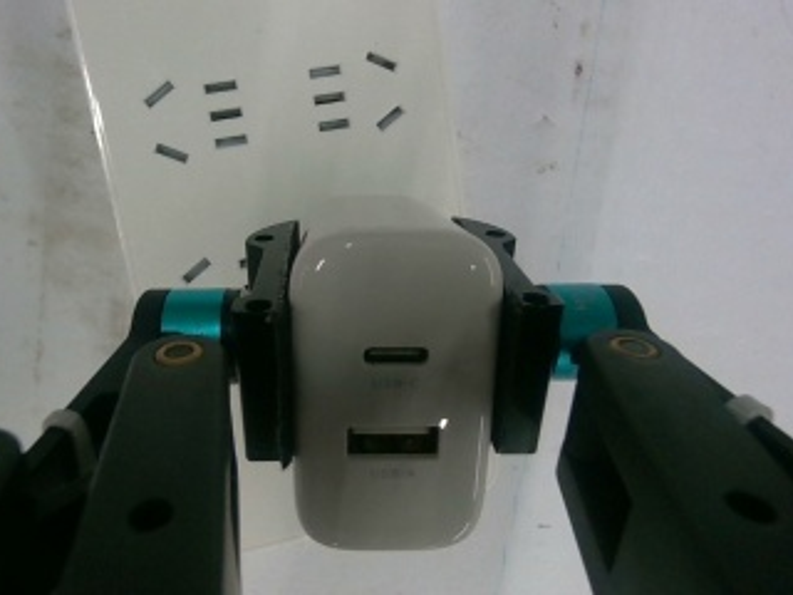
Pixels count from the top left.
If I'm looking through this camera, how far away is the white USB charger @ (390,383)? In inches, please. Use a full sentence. The estimated depth of the white USB charger @ (390,383) from the camera is 3.4 in.
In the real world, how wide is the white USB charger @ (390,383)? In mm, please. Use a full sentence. The true width of the white USB charger @ (390,383) is 32 mm.
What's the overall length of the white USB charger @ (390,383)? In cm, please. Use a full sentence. The actual length of the white USB charger @ (390,383) is close to 6.3 cm.
